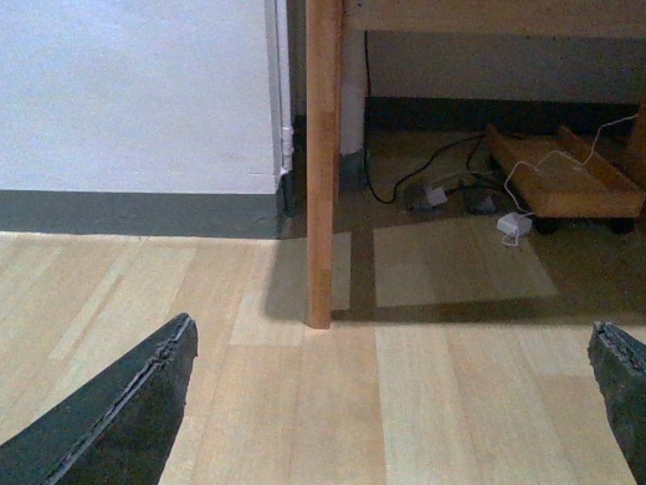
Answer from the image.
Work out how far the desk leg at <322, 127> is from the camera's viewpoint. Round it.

About 66cm

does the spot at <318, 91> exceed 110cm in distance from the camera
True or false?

False

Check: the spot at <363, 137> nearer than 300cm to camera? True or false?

True

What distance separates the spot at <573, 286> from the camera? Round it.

About 93cm

